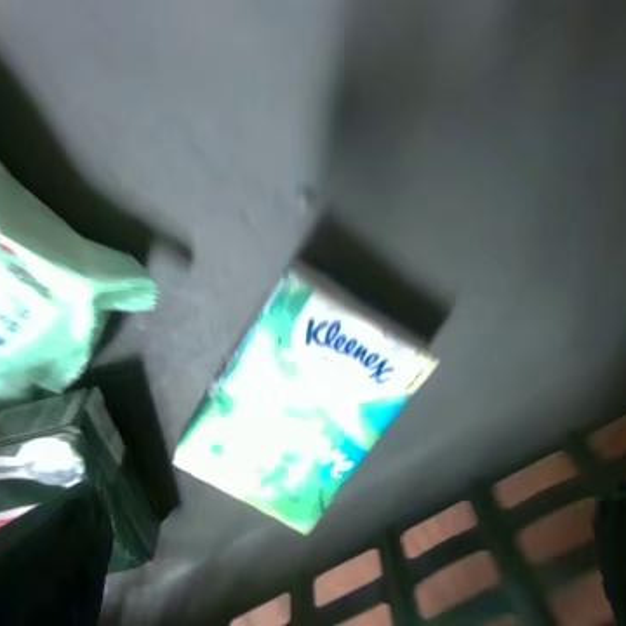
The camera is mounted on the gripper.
Horizontal alignment with the green packet seen at <25, 286> requires moving which way, left or right?
Answer:
Left, as far as I can tell.
How much reach is still needed along the approach axis to get level with the green packet seen at <25, 286>?
Answer:
Still 0.072 metres.
